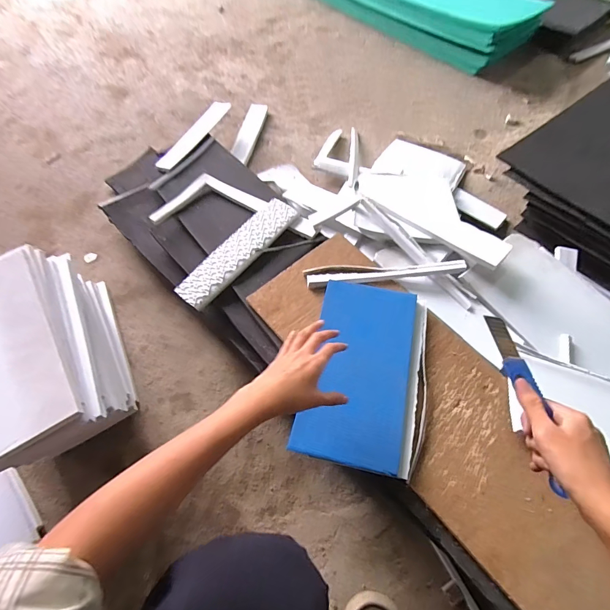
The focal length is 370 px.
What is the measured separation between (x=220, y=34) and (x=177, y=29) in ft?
0.58

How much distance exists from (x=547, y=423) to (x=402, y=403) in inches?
8.82

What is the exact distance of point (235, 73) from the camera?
47.04 inches

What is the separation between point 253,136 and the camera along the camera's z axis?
102.8 cm

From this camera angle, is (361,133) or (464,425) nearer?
(464,425)

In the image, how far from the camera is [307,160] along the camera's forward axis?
1005 millimetres

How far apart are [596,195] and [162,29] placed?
1495mm

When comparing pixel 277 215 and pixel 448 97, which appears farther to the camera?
pixel 448 97

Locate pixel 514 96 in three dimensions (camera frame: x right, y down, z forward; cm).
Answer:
(61.6, -61.4, 108.9)

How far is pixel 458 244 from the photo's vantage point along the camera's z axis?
0.69 m

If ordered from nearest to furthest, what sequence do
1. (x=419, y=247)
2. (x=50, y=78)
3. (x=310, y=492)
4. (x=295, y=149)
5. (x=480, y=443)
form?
1. (x=480, y=443)
2. (x=310, y=492)
3. (x=419, y=247)
4. (x=295, y=149)
5. (x=50, y=78)

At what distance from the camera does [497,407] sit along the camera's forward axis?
0.55 metres

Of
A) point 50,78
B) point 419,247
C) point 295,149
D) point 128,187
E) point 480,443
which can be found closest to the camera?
point 480,443

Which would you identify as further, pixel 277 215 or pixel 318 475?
pixel 277 215

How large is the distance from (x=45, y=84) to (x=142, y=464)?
1.44m

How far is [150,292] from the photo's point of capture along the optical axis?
780mm

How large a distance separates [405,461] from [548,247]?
1.802 ft

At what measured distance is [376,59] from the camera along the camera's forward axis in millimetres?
1213

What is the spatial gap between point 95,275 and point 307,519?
0.67 meters

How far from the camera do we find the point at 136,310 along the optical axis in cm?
76.0

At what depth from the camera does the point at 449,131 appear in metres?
1.02

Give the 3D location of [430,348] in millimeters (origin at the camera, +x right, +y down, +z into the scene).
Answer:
(204, 71, 603)

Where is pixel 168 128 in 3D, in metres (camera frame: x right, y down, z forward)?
(-0.399, -0.518, 1.083)
